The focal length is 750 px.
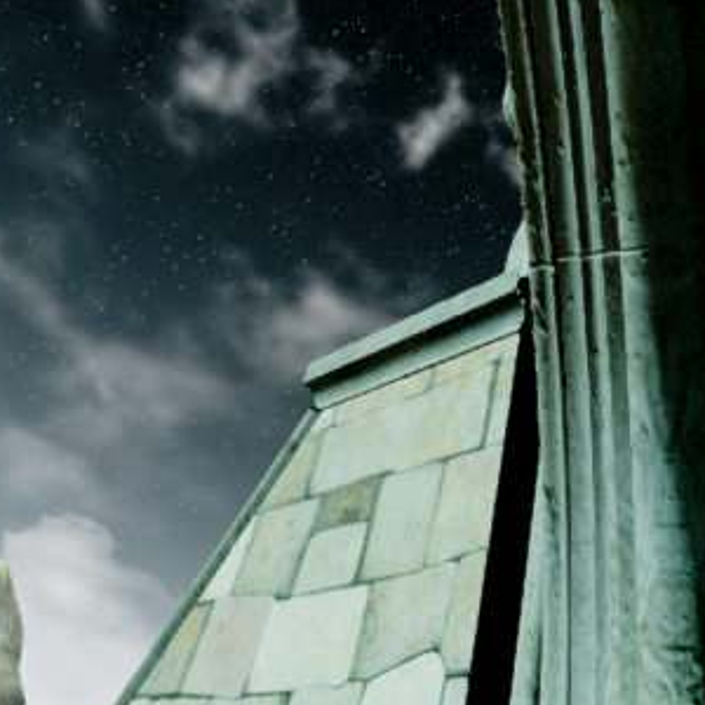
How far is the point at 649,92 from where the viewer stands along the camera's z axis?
1.26m

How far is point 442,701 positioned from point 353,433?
1.44m

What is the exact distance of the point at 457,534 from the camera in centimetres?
250

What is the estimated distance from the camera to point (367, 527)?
2.89 m

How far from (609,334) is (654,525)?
14.6 inches

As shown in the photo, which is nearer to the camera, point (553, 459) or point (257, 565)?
point (553, 459)

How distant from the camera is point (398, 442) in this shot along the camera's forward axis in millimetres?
3088

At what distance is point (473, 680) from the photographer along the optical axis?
117 inches

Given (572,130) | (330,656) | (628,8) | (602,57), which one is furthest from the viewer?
(330,656)

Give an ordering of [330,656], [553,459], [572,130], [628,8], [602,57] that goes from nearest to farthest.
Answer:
[628,8], [602,57], [572,130], [553,459], [330,656]

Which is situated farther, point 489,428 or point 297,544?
point 297,544

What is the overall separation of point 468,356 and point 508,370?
0.93 feet

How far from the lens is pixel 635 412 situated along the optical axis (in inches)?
54.1

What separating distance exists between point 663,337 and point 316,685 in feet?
6.01

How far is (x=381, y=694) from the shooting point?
2.31 meters

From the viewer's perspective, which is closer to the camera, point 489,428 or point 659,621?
point 659,621

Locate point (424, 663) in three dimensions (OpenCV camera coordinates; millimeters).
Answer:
(231, 965, 2257)

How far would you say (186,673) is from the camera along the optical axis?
3.17 m

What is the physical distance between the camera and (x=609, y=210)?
1.40 metres

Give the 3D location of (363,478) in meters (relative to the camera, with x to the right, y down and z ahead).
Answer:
(0.06, 0.53, 3.12)

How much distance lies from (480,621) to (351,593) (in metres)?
0.74

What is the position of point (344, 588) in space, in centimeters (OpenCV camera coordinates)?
(-2, 88, 276)

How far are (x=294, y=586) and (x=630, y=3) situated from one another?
7.95 ft
